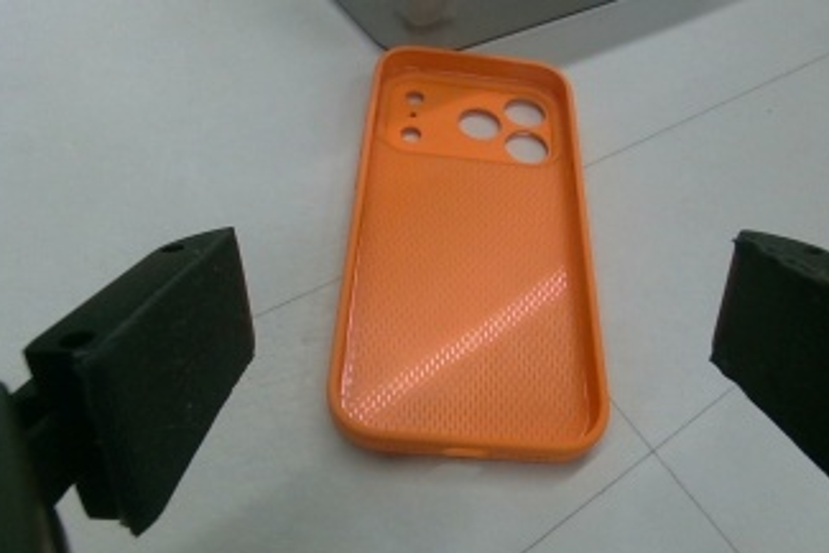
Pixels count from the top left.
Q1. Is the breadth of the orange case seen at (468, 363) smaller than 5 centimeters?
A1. No

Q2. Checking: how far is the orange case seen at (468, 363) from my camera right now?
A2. Estimated at 6.3 inches.

